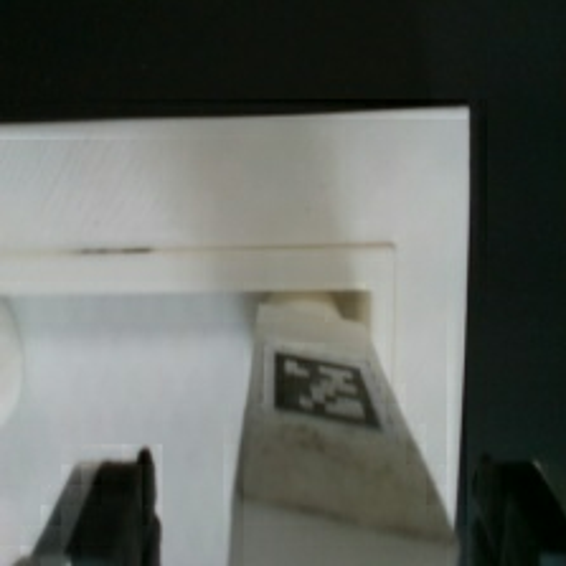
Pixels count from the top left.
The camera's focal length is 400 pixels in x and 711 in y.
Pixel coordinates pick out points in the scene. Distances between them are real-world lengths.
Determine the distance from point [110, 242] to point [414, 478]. 8.8 centimetres
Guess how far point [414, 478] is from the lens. 6.5 centimetres
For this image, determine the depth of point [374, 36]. 13.2 centimetres
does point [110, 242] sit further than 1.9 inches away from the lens yes
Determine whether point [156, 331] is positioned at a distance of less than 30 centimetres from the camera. yes
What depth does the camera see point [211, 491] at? 14.9 centimetres
